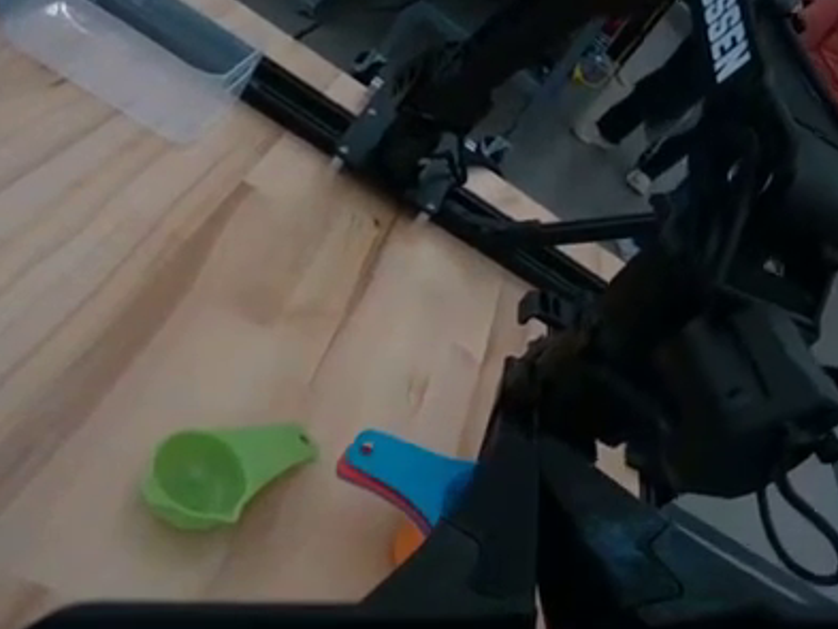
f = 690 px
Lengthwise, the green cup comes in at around eighty-seven millimetres.
